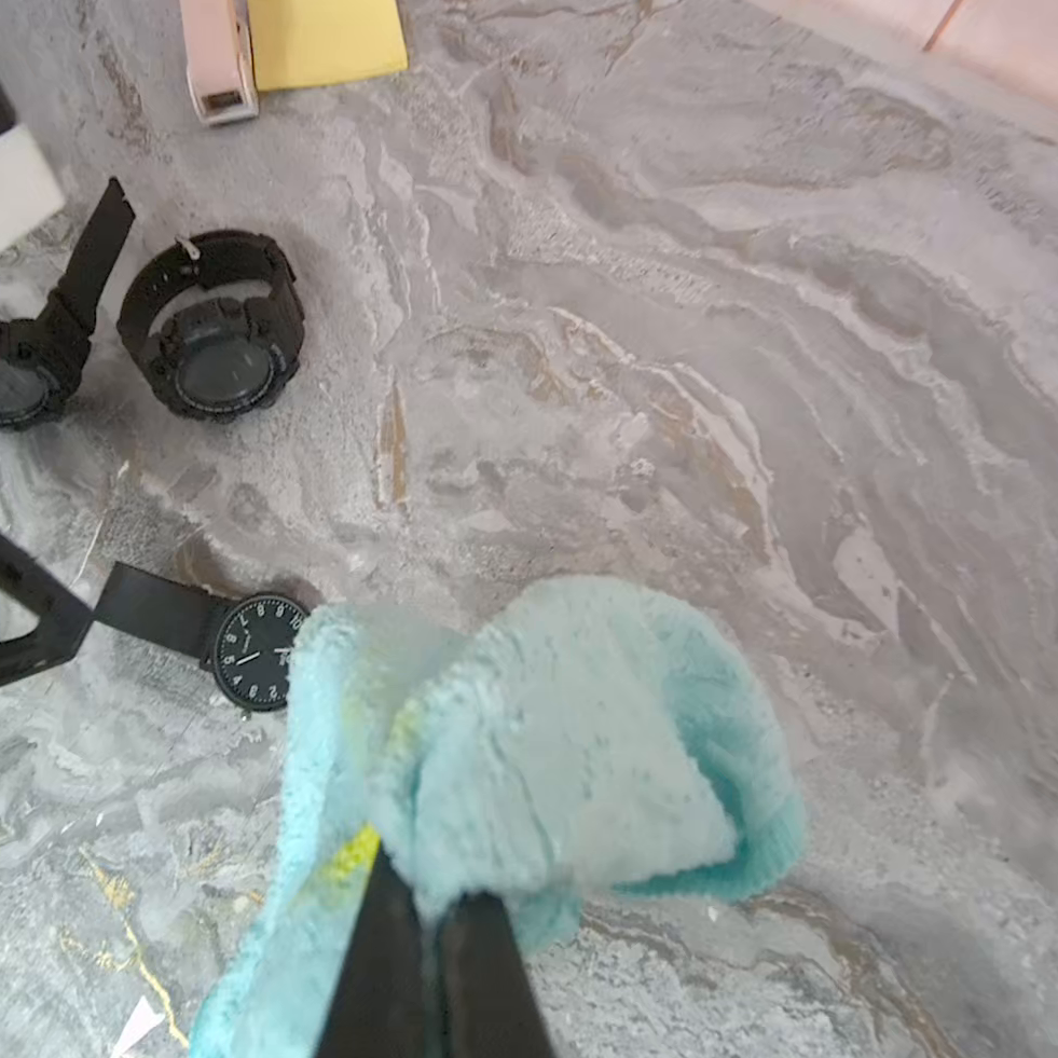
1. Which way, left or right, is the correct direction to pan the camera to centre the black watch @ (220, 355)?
left
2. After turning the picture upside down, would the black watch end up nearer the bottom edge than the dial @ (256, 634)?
yes
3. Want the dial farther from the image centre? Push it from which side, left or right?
right
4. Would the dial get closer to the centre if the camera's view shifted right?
no
